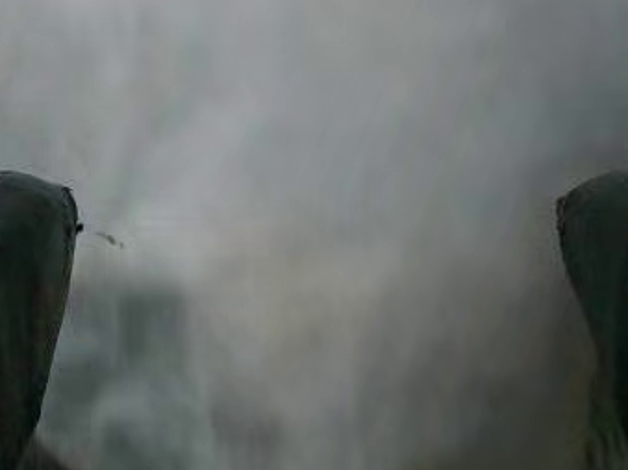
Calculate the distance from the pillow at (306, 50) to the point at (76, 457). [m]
Around 0.140 meters.
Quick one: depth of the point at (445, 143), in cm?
The depth is 16.2 centimeters.
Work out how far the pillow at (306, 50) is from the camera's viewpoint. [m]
Depth: 0.179 meters.
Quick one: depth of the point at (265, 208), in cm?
It's roughly 16.7 centimeters from the lens.
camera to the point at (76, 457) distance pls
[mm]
230 millimeters from the camera.
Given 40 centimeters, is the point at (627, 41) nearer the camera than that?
Yep.
